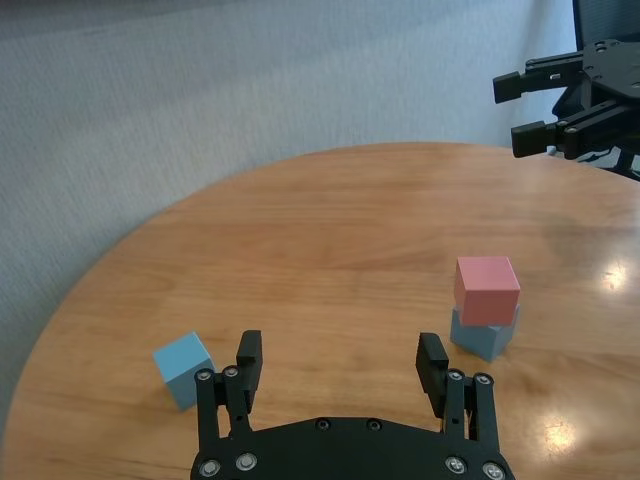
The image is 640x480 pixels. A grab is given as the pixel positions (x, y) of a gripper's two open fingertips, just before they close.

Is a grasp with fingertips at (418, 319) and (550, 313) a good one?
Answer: Yes

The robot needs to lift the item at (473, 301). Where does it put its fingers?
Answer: [[434, 301], [533, 320]]

